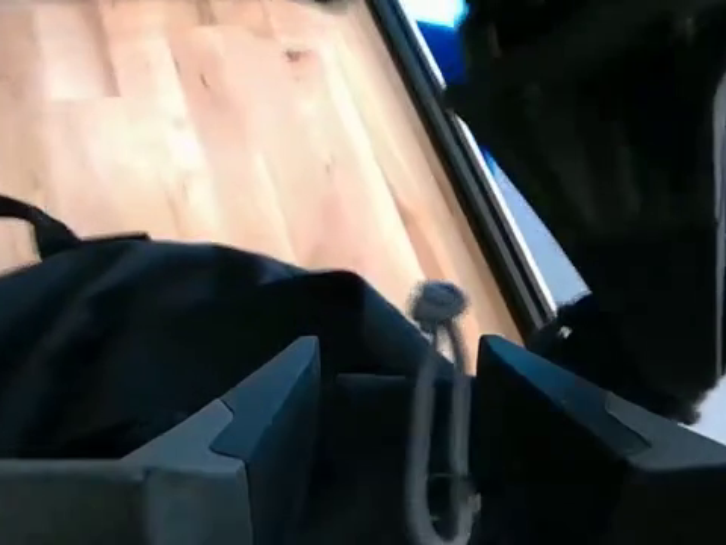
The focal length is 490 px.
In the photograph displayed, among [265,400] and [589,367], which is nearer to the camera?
[265,400]

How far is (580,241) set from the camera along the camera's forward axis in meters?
0.10

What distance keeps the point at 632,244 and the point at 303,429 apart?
7.2 cm

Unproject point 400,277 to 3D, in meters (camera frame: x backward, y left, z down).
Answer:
(-0.360, -0.027, 0.004)

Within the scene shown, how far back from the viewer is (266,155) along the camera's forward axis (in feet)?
1.22

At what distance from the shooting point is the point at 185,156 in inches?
13.84

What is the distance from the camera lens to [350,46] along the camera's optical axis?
44.4 cm

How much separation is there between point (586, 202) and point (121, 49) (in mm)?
392

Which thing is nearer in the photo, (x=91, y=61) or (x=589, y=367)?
(x=589, y=367)

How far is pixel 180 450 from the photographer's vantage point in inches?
2.29

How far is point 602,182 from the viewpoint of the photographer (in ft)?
0.31

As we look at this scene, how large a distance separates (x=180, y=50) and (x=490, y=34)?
1.194ft

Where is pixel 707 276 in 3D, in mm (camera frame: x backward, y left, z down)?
(-91, -64, 1)

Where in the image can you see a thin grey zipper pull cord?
[442,395]

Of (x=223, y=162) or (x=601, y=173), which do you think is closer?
(x=601, y=173)

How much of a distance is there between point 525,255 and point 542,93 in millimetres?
304

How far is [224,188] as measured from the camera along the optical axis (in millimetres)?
350

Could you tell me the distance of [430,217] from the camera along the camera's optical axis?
1.279ft
